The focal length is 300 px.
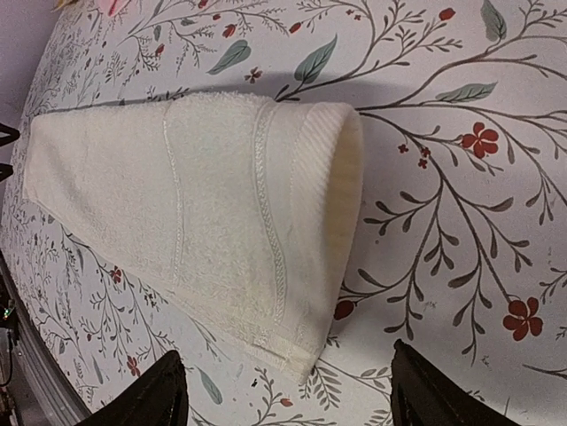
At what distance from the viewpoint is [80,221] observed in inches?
9.14

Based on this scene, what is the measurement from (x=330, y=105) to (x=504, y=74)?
8.6cm

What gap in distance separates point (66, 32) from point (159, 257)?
1.773ft

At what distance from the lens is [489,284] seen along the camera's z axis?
0.326 feet

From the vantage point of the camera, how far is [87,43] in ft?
1.034

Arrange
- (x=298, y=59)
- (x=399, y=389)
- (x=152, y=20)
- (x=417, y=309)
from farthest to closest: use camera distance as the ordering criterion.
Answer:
(x=152, y=20) → (x=298, y=59) → (x=417, y=309) → (x=399, y=389)

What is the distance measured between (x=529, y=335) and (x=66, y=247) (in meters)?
0.378

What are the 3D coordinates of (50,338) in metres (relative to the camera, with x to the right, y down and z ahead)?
(-0.305, 0.166, 0.288)

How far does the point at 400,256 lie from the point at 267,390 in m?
0.097

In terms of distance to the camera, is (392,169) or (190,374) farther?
(190,374)

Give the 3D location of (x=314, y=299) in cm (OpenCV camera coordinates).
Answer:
(1.2, 3.6, 12.0)

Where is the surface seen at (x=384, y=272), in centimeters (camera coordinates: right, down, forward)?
(4.2, 2.5, 12.1)

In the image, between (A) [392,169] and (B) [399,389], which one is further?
(A) [392,169]

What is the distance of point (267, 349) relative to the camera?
0.139 meters

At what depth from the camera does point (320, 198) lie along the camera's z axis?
95 millimetres

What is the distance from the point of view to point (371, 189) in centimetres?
12.7

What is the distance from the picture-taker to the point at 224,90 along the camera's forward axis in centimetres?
17.2

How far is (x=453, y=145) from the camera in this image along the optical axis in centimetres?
11.1

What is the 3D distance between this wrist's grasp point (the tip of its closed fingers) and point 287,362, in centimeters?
4.4

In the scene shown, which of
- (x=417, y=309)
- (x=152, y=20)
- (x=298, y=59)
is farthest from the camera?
(x=152, y=20)

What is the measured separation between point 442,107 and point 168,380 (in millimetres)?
147

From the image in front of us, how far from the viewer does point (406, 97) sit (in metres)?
0.122

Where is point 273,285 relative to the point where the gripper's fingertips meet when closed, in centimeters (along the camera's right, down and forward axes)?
(-0.7, -2.0, 3.8)

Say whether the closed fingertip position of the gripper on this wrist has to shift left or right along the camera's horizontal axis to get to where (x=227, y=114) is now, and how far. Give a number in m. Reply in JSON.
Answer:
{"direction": "left", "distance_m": 0.024}

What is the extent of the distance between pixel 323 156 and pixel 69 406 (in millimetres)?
432

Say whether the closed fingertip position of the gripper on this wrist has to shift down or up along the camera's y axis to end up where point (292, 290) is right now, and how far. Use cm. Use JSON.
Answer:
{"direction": "up", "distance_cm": 1.9}

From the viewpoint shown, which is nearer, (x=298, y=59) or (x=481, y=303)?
(x=481, y=303)
